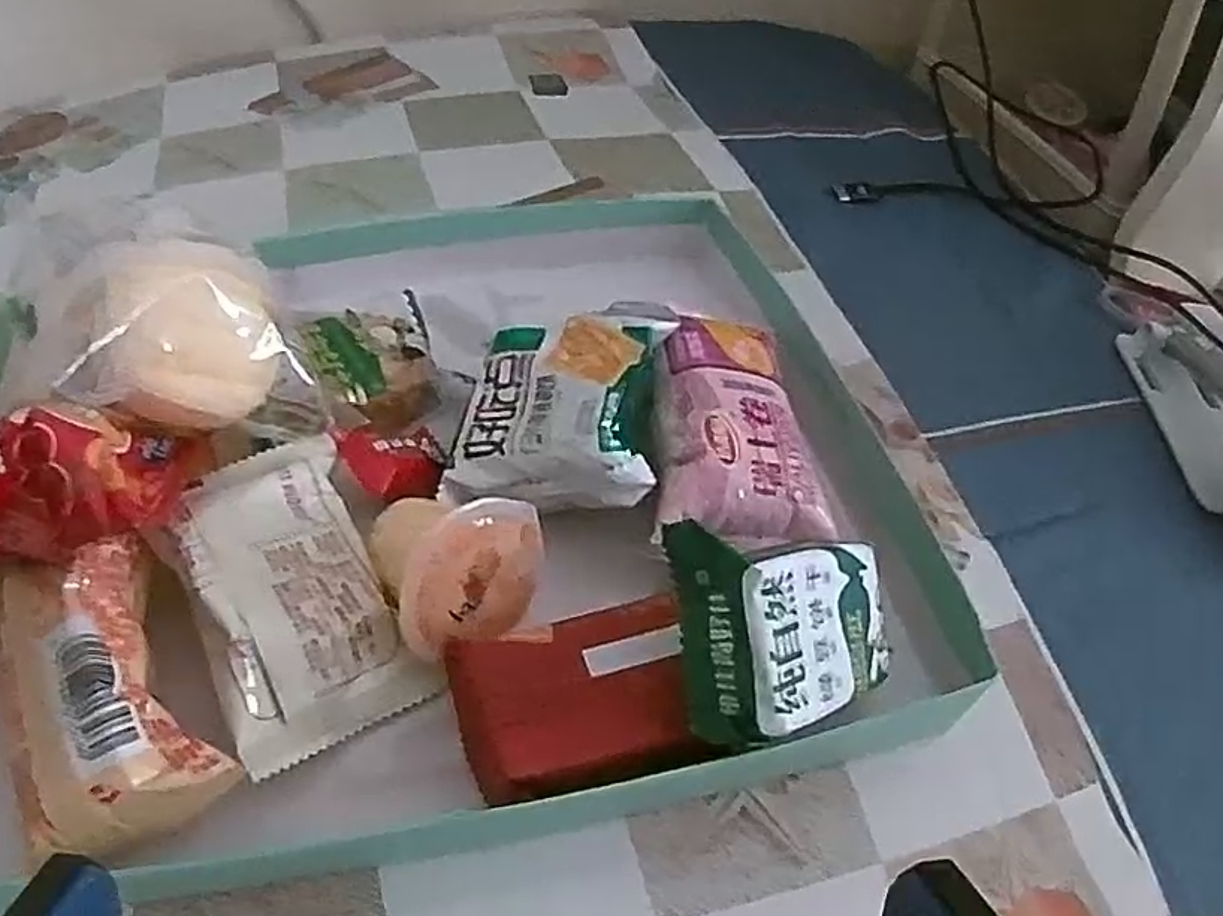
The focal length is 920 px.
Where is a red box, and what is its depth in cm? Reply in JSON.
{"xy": [565, 710], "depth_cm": 22.2}
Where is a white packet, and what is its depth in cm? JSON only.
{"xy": [298, 602], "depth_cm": 23.6}
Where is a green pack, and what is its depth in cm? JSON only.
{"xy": [781, 637], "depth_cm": 19.9}
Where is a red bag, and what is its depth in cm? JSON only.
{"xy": [29, 483], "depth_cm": 20.1}
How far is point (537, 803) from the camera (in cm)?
20.9
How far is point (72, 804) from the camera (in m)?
0.199
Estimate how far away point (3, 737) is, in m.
0.236
